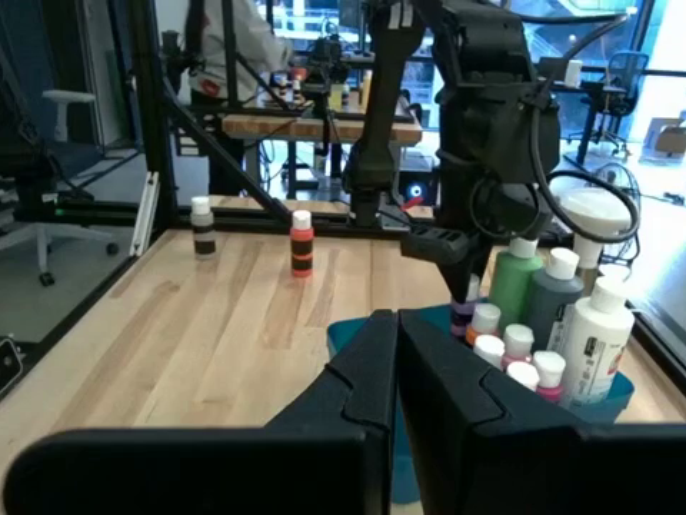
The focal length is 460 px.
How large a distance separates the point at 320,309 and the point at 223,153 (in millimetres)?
340

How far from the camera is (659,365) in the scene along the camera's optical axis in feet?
1.797

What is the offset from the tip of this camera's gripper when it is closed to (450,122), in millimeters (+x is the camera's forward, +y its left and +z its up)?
(300, -82, 138)

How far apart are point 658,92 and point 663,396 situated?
475.0cm

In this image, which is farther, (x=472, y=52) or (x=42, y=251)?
(x=42, y=251)

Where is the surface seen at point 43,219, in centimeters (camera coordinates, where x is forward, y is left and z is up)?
(86.8, 54.9, 7.0)

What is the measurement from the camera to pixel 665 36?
3844mm

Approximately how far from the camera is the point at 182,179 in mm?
946

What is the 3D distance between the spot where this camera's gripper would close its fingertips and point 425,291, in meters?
0.593

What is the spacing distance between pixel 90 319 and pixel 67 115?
3322 mm

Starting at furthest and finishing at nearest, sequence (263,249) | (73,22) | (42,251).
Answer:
(73,22) > (42,251) > (263,249)

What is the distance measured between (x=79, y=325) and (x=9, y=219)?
8.531 feet

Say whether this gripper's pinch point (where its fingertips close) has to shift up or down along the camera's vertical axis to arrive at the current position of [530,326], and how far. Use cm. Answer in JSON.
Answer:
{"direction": "down", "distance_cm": 5.2}

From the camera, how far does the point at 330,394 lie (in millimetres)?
66

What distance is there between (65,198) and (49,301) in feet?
4.429

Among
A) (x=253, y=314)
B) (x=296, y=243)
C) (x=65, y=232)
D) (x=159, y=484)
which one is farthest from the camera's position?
(x=65, y=232)

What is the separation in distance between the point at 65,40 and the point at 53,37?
0.105 meters

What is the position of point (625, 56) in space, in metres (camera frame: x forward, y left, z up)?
(3.862, -2.429, 1.726)

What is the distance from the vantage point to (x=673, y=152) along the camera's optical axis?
4278mm

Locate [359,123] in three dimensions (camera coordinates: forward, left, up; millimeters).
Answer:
(1790, -65, 515)

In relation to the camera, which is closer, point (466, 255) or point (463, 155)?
point (463, 155)

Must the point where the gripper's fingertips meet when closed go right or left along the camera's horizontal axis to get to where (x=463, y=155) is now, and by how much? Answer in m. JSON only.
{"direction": "right", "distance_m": 0.093}

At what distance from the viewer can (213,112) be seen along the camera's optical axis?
1.757 meters

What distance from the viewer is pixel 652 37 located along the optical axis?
12.769 ft

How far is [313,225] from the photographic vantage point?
84.9cm

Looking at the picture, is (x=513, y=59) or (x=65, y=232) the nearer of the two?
(x=513, y=59)

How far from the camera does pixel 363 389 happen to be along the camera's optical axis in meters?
0.068
